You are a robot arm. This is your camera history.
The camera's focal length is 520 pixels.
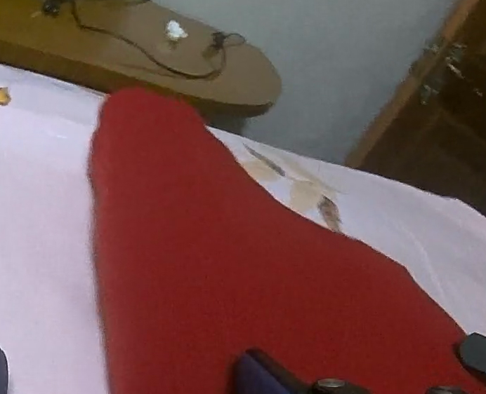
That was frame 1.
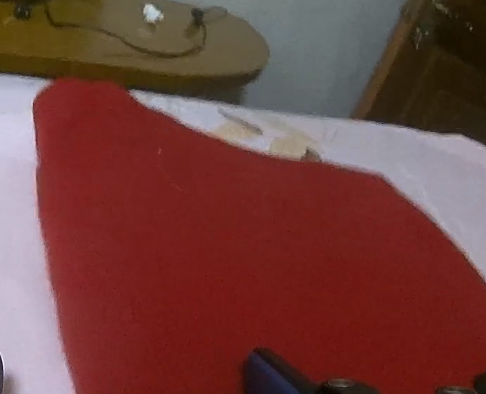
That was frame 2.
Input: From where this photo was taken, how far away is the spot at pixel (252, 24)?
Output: ~121.5 centimeters
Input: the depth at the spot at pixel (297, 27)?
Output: ~127.2 centimeters
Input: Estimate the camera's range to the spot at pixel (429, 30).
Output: ~127.1 centimeters
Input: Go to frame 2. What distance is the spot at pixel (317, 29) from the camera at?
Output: ~130.2 centimeters
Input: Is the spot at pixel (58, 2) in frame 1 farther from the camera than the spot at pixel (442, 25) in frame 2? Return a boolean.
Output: false
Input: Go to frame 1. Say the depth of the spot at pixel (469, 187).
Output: ~162.5 centimeters
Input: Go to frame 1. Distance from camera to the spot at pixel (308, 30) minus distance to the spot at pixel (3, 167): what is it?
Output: ~97.6 centimeters
